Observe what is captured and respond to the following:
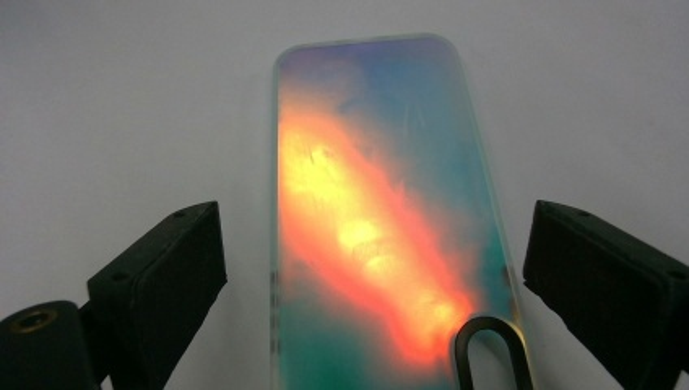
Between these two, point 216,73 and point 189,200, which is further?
point 216,73

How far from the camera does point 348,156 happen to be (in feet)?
0.404

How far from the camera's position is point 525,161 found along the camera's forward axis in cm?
13.1

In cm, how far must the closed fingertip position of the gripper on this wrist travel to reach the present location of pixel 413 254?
1.8

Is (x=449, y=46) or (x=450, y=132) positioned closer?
(x=450, y=132)

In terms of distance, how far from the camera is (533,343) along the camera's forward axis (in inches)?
4.22

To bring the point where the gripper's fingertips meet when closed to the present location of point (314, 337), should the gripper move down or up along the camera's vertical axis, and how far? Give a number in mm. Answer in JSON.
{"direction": "down", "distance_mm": 35}

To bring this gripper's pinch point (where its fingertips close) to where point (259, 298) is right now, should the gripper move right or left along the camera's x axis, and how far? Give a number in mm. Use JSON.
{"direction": "left", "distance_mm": 36}

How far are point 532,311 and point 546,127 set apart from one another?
0.234 ft

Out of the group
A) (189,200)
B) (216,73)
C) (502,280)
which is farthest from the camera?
(216,73)

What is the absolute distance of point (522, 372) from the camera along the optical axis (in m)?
0.100

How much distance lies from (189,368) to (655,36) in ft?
0.743

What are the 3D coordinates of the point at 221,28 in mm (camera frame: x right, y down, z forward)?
(-56, -76, 161)

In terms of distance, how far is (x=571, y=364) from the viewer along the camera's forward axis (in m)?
0.105

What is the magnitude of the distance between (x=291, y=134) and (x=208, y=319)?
68 mm

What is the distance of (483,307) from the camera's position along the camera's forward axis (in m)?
0.104

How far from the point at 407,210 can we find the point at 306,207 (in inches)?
1.30

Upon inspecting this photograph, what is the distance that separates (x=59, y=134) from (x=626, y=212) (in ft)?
0.708

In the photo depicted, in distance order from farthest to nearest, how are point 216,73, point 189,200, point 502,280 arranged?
point 216,73
point 189,200
point 502,280

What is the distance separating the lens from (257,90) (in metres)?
0.146

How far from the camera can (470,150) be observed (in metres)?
0.123

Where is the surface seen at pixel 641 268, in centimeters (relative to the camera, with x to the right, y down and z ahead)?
(5.2, 1.3, 6.1)

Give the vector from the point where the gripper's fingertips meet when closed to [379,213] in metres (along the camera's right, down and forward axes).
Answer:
(0.003, 0.000, 0.003)

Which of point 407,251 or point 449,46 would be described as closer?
point 407,251

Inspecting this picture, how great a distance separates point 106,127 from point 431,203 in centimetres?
13.0

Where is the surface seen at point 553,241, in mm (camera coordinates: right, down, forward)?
(48, 11, 80)

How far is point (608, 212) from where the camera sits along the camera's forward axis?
123 mm
